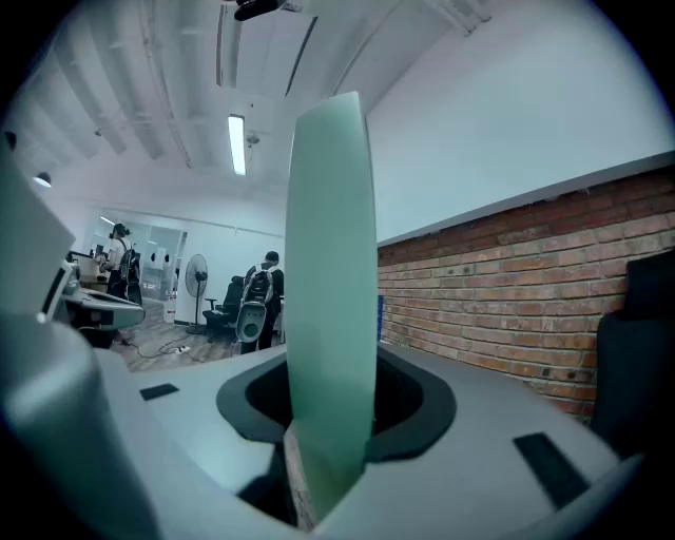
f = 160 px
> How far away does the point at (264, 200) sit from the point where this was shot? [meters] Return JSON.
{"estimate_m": 3.27}
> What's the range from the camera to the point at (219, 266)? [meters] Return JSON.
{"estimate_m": 2.74}
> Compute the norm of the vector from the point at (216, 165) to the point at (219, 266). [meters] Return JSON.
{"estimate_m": 2.17}
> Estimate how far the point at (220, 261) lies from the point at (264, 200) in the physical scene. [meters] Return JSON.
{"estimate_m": 1.60}
